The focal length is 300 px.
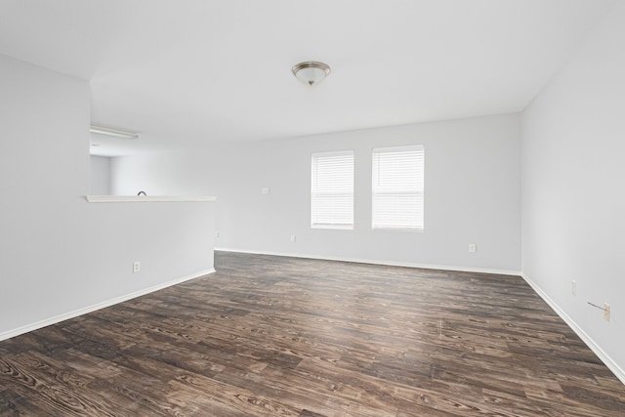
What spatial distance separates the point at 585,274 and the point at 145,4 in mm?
3844

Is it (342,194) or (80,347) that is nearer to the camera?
(80,347)

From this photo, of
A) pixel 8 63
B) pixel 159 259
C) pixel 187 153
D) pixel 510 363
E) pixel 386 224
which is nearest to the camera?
pixel 510 363

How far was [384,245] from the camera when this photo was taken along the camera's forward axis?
532 centimetres

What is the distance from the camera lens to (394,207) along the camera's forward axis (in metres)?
5.30

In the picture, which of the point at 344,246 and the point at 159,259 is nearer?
the point at 159,259

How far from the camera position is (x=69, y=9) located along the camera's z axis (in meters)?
2.03

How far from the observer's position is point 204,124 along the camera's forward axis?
17.0ft

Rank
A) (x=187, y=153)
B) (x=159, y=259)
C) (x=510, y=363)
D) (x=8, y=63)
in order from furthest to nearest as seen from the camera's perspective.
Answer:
(x=187, y=153) → (x=159, y=259) → (x=8, y=63) → (x=510, y=363)

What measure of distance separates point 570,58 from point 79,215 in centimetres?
489

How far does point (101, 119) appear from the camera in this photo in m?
4.89

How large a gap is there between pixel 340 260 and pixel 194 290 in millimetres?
2767

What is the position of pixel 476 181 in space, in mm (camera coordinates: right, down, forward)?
(2585, -432, 4699)

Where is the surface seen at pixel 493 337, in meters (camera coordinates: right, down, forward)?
(1.48, 1.05, 2.43)

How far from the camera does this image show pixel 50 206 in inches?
109

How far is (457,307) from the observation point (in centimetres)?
315

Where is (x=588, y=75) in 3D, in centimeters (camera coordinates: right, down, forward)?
(219, -106, 236)

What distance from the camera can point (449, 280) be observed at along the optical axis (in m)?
4.21

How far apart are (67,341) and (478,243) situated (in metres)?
5.16

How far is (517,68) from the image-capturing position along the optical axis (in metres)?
2.95

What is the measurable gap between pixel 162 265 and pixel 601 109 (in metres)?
4.63

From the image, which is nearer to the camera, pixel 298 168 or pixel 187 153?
pixel 298 168

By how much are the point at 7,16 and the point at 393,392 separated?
3566 mm
